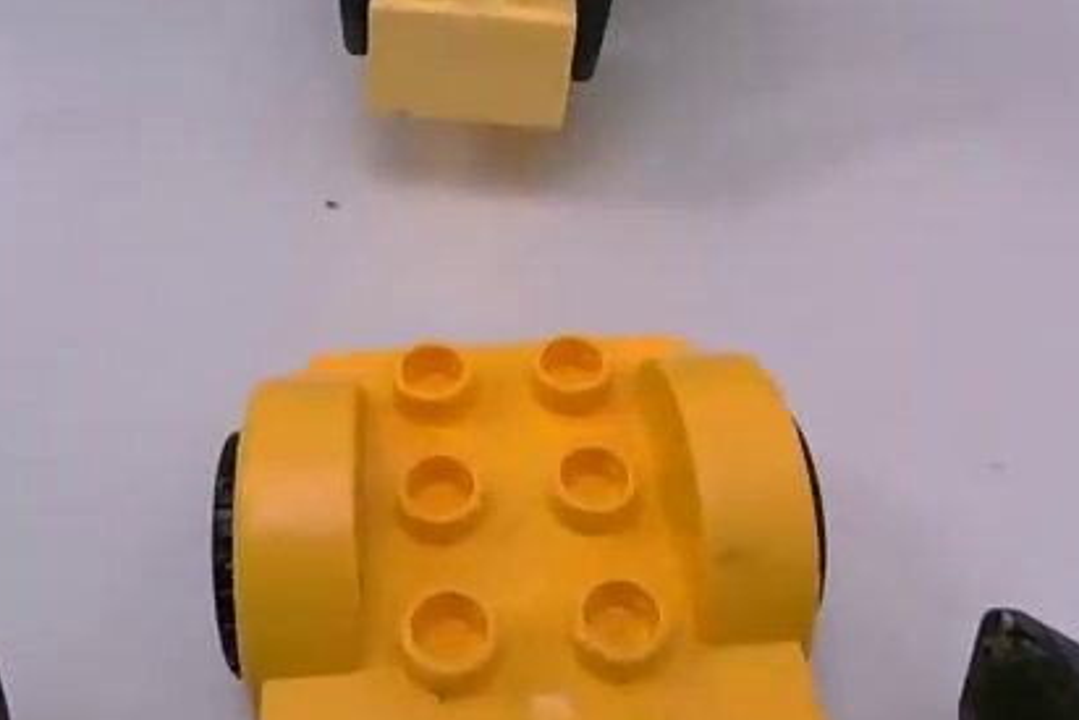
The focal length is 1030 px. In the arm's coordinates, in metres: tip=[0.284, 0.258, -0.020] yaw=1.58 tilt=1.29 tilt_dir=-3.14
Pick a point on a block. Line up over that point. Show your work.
Block: at (472, 9)
Going straight down, the gripper lands at: (487, 681)
Offset right in the image ~ -0.002 m
Offset up in the image ~ 0.101 m
Image right, in the arm's axes = (cos(yaw), sin(yaw)) = (cos(1.58), sin(1.58)) = (-0.009, 1.000)
Image up, in the arm's axes = (-sin(yaw), cos(yaw)) = (-1.000, -0.009)
Move = offset right * image right + offset up * image up = -0.002 * (-0.009, 1.000) + 0.101 * (-1.000, -0.009) = (-0.101, -0.003) m
New position = tip + move = (0.284, 0.258) + (-0.101, -0.003) = (0.183, 0.255) m
Distance to move = sqrt((-0.101)**2 + (-0.003)**2) = 0.101 m
Lined up already (within 0.02 m)? 0.101 >= 0.02, so no
